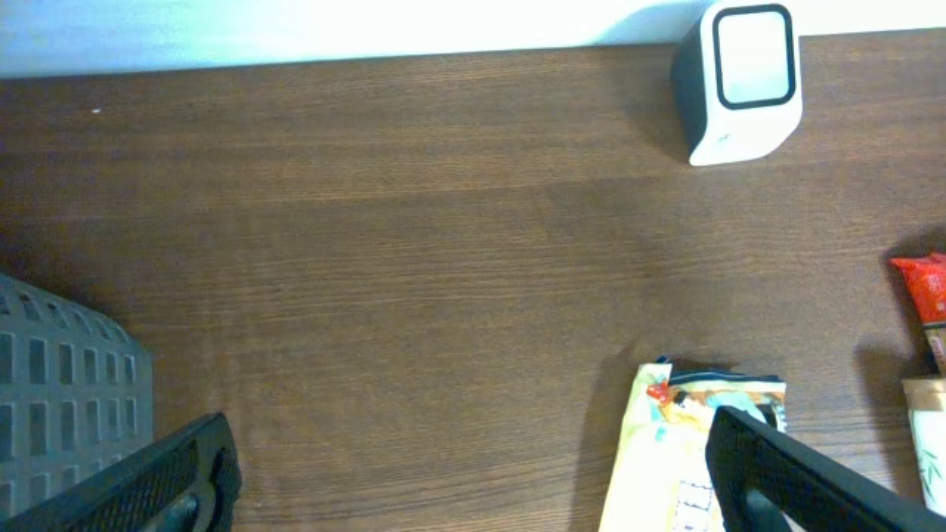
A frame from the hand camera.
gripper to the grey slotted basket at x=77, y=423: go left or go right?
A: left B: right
A
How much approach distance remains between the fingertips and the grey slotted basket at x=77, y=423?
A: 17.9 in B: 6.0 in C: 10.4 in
B
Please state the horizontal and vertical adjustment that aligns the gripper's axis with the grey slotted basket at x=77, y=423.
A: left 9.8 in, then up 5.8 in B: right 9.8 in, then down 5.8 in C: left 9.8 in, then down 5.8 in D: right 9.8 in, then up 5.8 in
C
